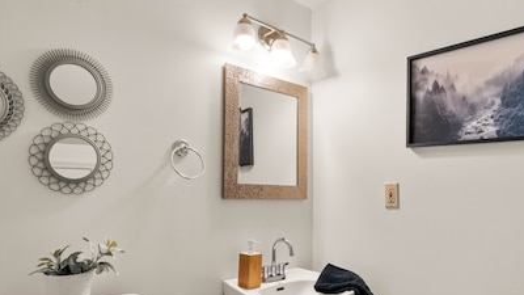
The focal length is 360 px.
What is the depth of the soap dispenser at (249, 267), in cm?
160.0
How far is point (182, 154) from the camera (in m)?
1.499
